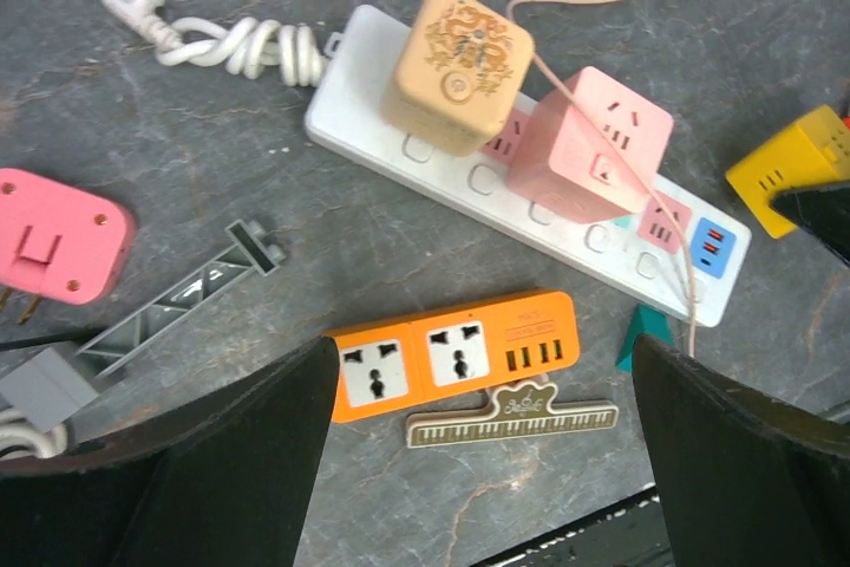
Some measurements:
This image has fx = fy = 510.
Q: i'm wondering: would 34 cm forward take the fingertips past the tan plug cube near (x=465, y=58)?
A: yep
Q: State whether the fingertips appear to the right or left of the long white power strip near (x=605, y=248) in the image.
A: left
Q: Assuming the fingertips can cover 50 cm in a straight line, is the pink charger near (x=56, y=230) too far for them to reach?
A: nope
